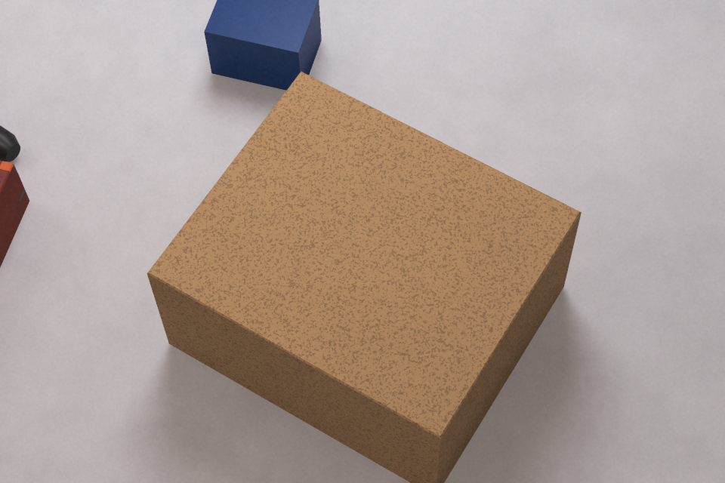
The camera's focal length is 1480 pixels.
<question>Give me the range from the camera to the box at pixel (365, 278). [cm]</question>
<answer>75.2</answer>
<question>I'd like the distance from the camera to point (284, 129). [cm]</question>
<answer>79.6</answer>
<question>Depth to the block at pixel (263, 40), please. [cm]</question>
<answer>88.0</answer>
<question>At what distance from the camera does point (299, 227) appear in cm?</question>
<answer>76.7</answer>
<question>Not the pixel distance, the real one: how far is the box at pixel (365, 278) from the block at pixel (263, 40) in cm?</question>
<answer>19.8</answer>
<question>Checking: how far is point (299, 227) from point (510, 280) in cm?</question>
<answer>11.2</answer>
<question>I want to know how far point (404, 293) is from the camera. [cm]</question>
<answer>74.8</answer>
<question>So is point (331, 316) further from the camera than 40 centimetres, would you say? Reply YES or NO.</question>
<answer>YES.</answer>
